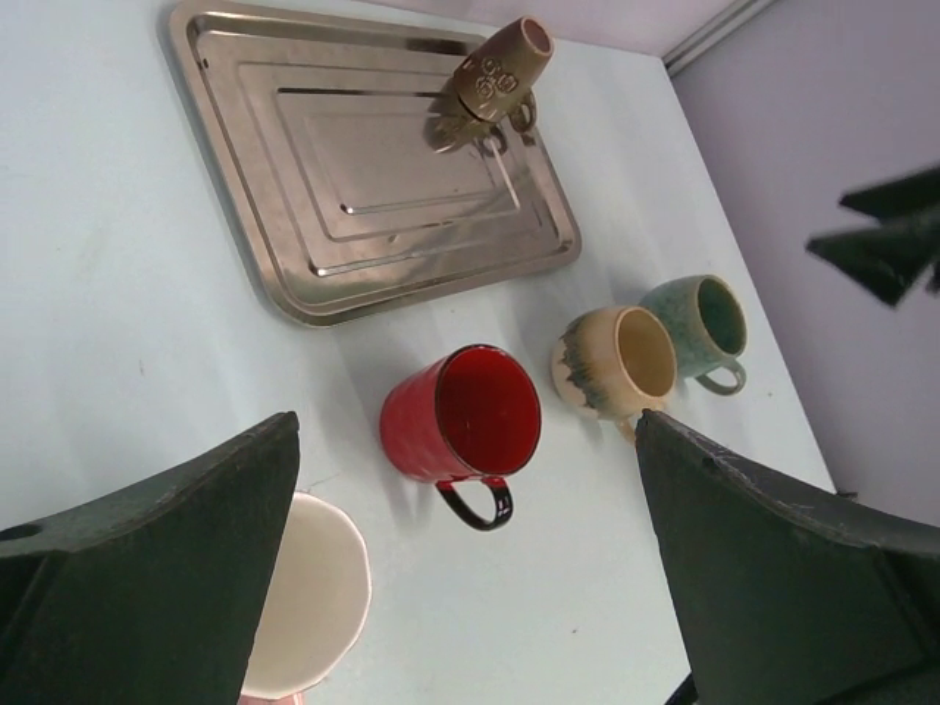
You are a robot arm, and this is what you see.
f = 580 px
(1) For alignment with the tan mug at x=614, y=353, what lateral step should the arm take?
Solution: right 11.7cm
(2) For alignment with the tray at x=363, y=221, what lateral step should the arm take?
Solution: left 8.7cm
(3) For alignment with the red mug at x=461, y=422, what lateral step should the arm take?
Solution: left 0.8cm
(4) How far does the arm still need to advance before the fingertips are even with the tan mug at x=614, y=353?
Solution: 21.9cm
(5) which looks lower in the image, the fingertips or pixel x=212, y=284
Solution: the fingertips
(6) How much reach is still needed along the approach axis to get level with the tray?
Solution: 29.6cm
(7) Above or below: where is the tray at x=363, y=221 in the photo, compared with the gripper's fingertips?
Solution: above
